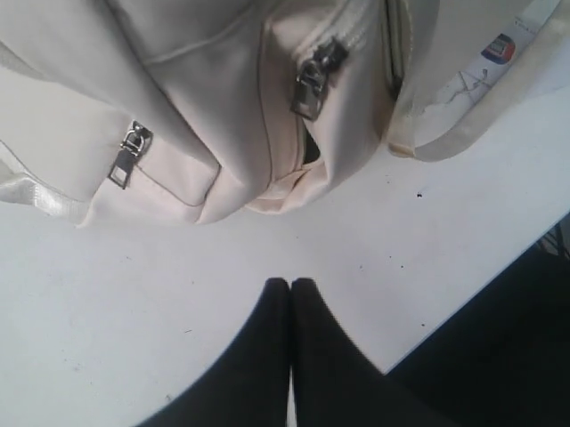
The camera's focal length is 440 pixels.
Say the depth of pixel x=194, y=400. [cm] Measured from the camera, pixel x=194, y=400 is 6cm away.
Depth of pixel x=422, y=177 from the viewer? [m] In this image, the depth of pixel x=422, y=177 is roughly 0.31m.
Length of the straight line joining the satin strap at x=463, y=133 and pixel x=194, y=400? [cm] A string stretched from the satin strap at x=463, y=133 to pixel x=194, y=400 would measure 30cm.
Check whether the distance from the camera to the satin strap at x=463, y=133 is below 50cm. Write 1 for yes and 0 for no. 1
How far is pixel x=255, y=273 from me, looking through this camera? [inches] Pixel x=255, y=273 has a depth from the camera of 11in.
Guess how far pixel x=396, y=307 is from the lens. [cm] Seen from the camera, pixel x=396, y=307 lies at a depth of 29cm.
